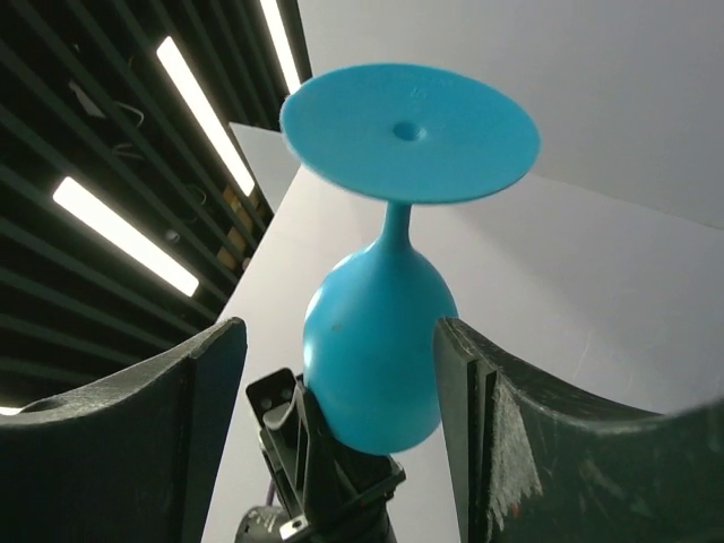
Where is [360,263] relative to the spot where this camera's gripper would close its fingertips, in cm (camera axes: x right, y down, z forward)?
(0.7, -2.2, 3.4)

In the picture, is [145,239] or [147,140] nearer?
[147,140]

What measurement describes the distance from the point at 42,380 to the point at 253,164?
1543 millimetres

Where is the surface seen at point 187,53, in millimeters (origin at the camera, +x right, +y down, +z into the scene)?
(-820, -1036, 2058)

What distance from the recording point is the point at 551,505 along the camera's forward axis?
6.6cm

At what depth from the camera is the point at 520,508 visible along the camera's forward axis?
2.95 inches

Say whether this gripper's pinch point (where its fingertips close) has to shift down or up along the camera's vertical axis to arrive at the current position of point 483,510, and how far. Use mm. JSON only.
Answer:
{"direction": "down", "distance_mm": 33}

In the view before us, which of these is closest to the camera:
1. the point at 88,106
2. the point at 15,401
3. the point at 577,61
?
the point at 577,61

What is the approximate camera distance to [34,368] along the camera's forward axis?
1855 mm

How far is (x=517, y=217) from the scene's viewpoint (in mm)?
824

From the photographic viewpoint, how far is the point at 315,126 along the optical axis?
4.99 inches

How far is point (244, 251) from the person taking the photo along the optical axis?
312.3 cm

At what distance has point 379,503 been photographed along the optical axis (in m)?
0.260

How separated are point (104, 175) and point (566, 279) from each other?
6.001ft

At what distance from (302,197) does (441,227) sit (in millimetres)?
276

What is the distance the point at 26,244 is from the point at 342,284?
187.1cm

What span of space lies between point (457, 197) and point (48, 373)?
7.694 feet

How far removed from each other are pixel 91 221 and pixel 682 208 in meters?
2.004

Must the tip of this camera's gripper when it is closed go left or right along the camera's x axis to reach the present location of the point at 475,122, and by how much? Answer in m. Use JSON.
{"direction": "right", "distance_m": 0.042}

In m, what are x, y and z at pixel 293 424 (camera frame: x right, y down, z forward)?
(-0.042, 0.090, 0.268)

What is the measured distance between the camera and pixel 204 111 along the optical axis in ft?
7.402

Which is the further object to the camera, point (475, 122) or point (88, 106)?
point (88, 106)

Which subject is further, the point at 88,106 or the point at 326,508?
the point at 88,106

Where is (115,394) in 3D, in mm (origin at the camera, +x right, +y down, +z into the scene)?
(-45, 21, 80)

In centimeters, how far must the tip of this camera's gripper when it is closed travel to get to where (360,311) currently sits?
3.1

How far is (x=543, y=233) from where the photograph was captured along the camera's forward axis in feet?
2.654

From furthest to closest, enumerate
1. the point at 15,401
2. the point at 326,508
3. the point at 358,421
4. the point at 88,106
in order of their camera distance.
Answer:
1. the point at 15,401
2. the point at 88,106
3. the point at 326,508
4. the point at 358,421
